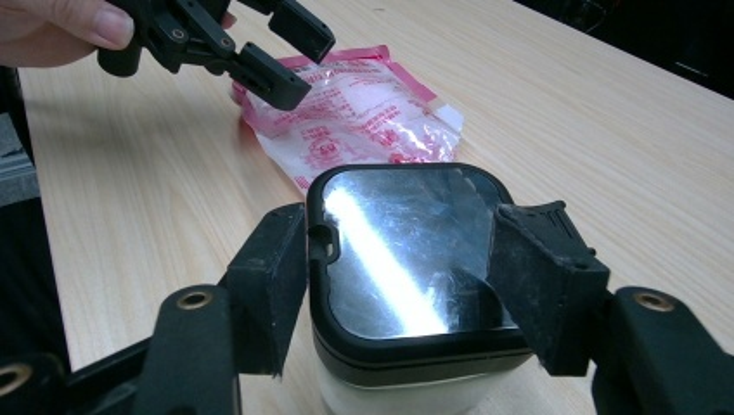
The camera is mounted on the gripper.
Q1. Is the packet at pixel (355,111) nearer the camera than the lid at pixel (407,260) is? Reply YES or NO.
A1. NO

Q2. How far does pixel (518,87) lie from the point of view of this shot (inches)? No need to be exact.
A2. The depth of pixel (518,87) is 15 in.

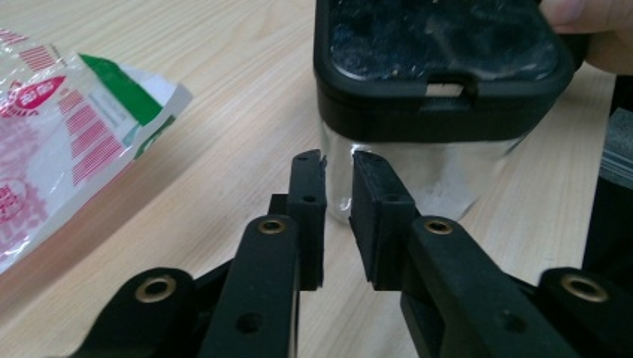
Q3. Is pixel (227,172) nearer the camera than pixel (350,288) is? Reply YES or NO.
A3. NO

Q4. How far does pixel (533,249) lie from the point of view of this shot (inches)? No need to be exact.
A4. The depth of pixel (533,249) is 6 in.

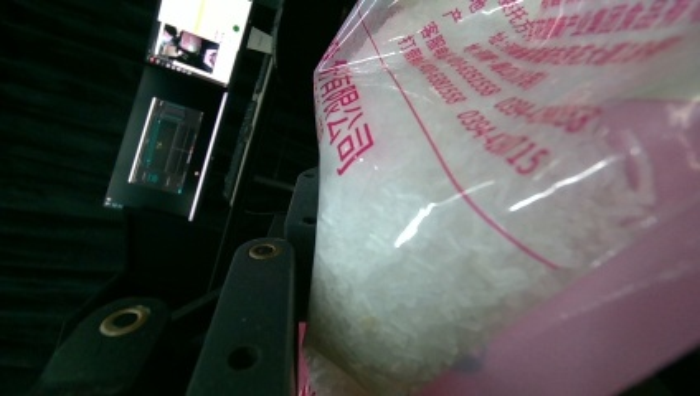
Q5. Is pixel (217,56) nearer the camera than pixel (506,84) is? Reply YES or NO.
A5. NO

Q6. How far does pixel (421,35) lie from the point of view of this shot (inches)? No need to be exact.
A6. The depth of pixel (421,35) is 4 in.

